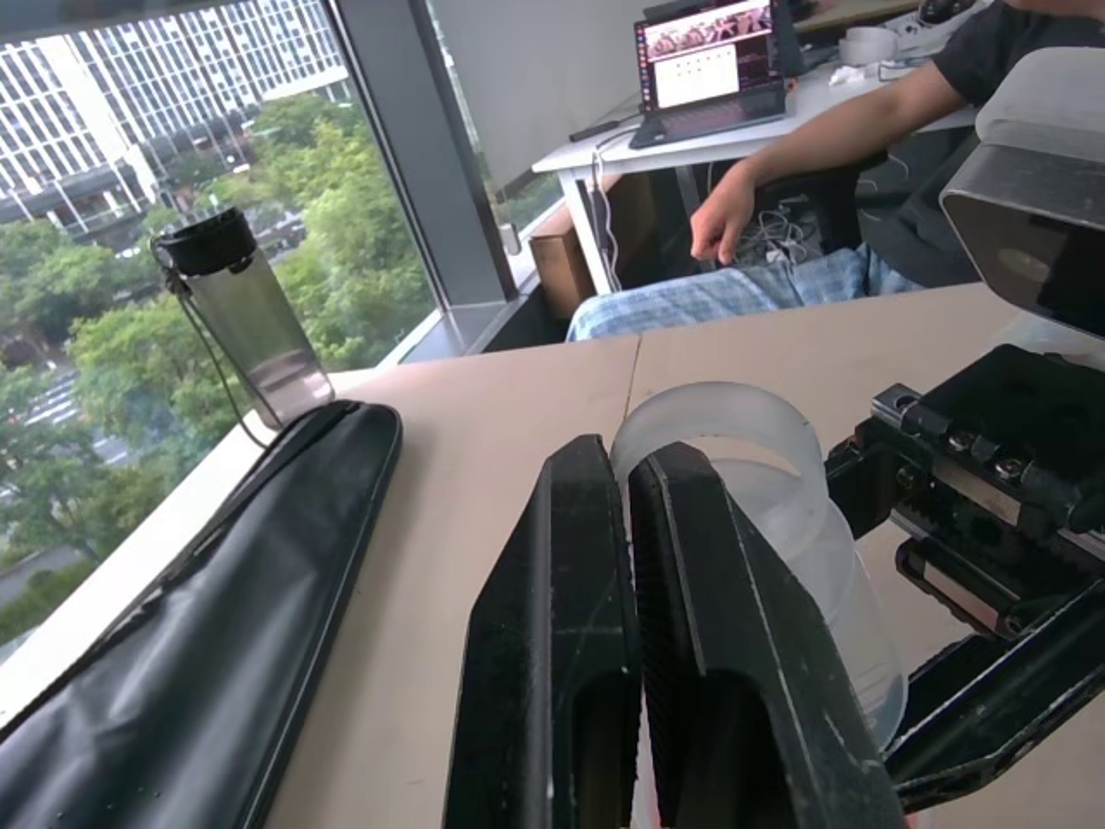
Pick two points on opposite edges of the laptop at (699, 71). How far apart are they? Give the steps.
True size ~ 23.9 cm
Edges: (640, 81), (777, 60)
Size in pixels = sqrt((777 - 640)**2 + (81 - 60)**2) = 139 px
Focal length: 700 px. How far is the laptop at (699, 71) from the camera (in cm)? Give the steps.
Depth = focal length * true size / size in pixels = 700 * 23.9 / 139 = 120.4 cm
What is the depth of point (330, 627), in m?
0.365
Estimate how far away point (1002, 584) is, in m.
0.141
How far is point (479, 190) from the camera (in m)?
1.160
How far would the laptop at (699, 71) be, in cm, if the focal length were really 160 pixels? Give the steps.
Depth = focal length * true size / size in pixels = 160 * 23.9 / 139 = 27.5 cm
